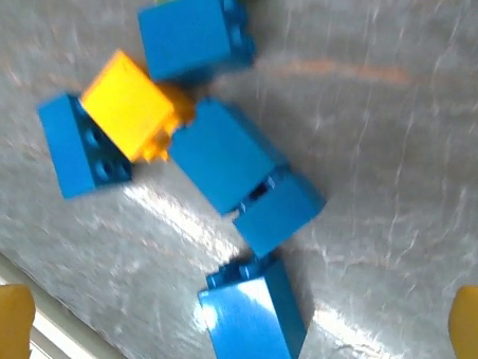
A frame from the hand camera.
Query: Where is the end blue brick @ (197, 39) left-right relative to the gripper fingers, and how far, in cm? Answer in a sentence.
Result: The arm's lateral step to align the jaws with the end blue brick @ (197, 39) is 1.9 centimeters to the left.
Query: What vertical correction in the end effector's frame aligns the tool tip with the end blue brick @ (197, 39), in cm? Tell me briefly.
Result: Go 3.8 centimeters up.
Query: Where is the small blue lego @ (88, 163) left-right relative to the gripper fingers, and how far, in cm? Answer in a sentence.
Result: The arm's lateral step to align the jaws with the small blue lego @ (88, 163) is 7.1 centimeters to the left.
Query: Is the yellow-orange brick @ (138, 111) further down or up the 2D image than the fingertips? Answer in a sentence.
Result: In the 2D image, the yellow-orange brick @ (138, 111) appears further up.
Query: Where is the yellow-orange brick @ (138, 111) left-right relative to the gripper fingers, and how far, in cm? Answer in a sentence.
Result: The arm's lateral step to align the jaws with the yellow-orange brick @ (138, 111) is 4.6 centimeters to the left.
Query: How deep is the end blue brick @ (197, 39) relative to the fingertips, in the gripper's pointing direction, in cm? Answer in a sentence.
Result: The end blue brick @ (197, 39) lies ahead of the gripper tips, along the gripper axis, by 10.8 centimeters.
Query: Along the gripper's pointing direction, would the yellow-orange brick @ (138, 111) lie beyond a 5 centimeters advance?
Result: yes
